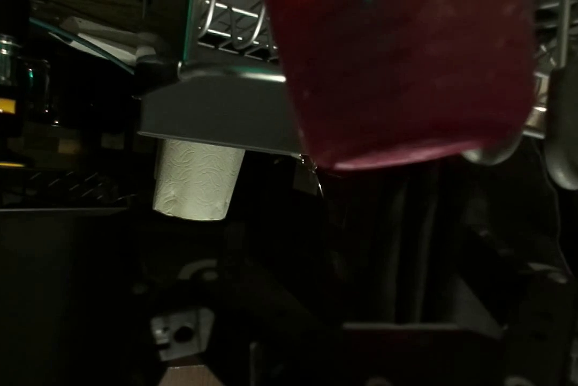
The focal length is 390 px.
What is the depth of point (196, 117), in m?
0.44
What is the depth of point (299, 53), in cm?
9.7
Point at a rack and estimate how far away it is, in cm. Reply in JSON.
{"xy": [236, 70], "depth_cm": 15.8}
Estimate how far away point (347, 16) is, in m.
0.09
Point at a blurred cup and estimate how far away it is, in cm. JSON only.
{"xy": [409, 81], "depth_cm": 8.3}
